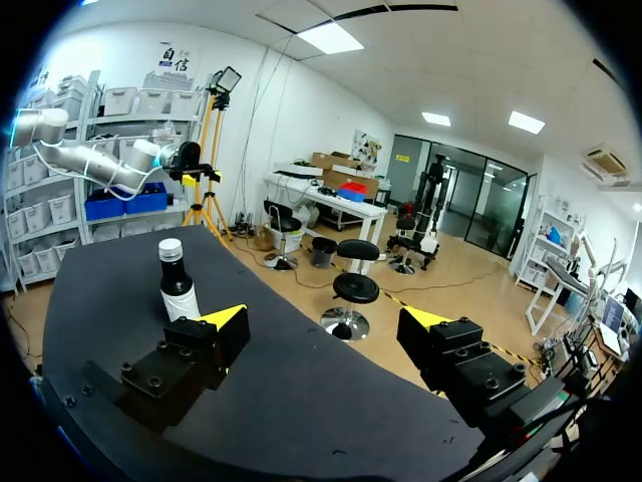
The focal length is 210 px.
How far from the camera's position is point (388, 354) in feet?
4.18

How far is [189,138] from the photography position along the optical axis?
4.996ft

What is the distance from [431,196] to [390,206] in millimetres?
2750

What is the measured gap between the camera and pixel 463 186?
4045 mm

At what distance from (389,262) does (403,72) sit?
2.52m

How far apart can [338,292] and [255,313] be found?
906 millimetres

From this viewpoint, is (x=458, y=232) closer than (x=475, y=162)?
No

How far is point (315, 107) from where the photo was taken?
2.73 meters

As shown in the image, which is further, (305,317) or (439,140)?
(439,140)

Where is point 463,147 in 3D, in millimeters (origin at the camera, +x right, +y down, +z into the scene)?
(3170, -2121, 3778)

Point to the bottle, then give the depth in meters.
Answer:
[178,286], 0.260 meters

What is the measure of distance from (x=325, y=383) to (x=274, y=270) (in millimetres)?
1785

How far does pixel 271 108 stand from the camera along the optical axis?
224.1 cm

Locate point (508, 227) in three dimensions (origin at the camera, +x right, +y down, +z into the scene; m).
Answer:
(4.184, -0.274, 3.526)

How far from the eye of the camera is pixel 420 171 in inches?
180.58

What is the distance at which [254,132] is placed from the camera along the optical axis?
2.23 m

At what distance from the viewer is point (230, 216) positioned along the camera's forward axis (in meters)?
2.49

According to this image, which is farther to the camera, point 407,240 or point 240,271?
point 407,240
